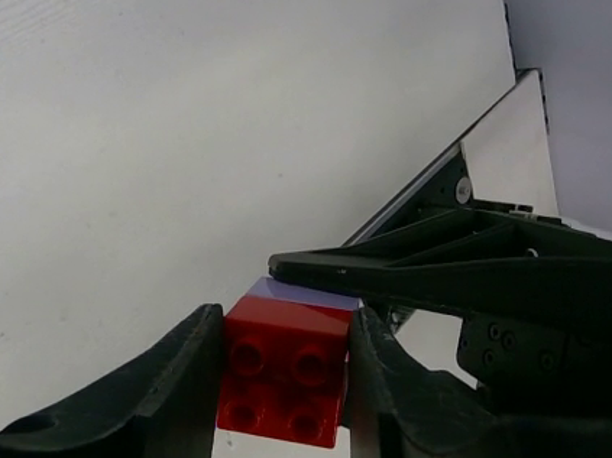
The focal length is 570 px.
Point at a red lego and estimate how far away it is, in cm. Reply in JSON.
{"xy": [282, 390], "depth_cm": 14.0}
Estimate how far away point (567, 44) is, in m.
0.654
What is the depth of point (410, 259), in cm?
17.4
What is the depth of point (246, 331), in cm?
13.9
